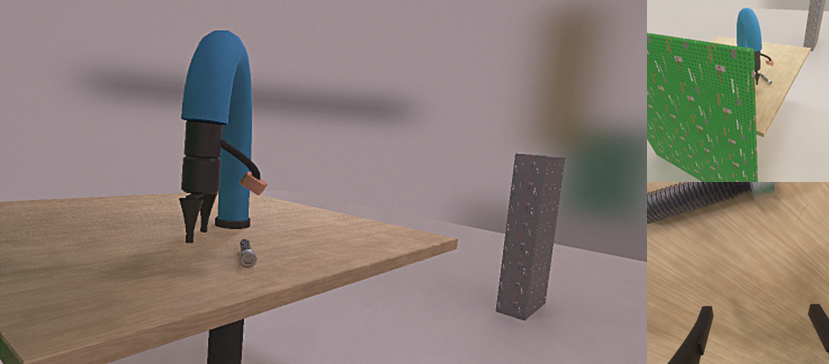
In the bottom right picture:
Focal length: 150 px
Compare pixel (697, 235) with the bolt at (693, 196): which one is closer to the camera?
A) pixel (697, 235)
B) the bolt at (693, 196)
B
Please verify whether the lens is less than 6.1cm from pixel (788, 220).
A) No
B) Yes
A
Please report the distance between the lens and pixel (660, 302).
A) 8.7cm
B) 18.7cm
B
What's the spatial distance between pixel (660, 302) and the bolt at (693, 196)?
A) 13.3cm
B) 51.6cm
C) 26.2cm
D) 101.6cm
A
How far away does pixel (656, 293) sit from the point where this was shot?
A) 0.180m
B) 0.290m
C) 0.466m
A
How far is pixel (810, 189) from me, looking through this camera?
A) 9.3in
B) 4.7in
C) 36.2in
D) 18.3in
B
